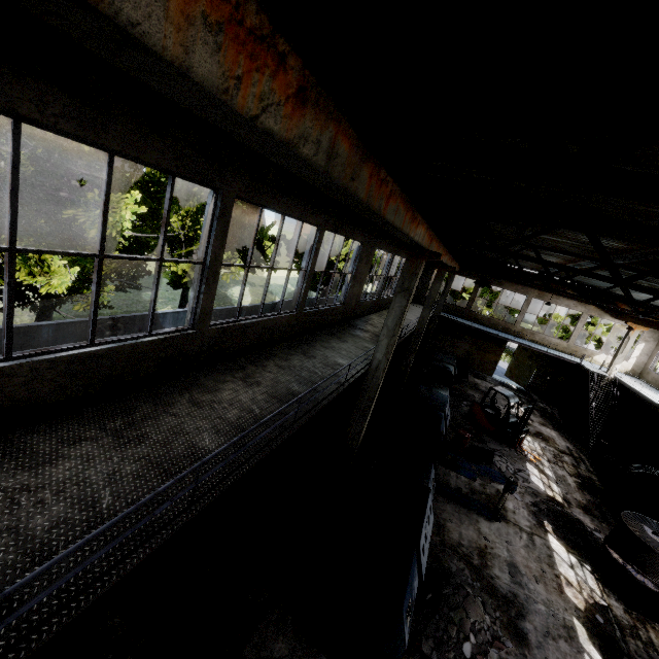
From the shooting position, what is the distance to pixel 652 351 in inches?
969

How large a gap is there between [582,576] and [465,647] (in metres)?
5.69

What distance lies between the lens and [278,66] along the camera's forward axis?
177cm

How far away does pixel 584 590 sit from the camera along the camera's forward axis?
952 cm

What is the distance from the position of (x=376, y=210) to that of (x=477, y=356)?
28991 millimetres

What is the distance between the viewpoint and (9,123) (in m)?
3.18

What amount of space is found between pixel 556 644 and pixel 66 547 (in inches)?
417

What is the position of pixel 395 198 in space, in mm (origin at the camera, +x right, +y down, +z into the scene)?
(913, -1805, 4531)

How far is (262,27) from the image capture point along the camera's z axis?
159 centimetres

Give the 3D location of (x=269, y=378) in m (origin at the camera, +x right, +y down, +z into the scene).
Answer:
(-1.36, 1.10, 7.42)

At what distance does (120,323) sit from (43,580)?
8845mm

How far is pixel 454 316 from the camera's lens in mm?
29469

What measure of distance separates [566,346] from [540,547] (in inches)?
828

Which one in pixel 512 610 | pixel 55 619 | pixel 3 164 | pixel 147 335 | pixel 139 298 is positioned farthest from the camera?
pixel 139 298

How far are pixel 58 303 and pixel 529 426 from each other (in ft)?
80.5

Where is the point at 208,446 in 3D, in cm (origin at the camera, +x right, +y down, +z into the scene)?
(-176, 170, 479)

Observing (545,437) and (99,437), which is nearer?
(99,437)

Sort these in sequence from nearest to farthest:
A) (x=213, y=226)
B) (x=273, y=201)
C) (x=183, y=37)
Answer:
(x=183, y=37) < (x=213, y=226) < (x=273, y=201)

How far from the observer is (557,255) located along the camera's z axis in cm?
1598

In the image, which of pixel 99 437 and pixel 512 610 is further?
pixel 512 610

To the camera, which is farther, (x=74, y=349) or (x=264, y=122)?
(x=74, y=349)

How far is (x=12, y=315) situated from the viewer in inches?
146

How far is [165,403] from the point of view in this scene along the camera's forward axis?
5473mm
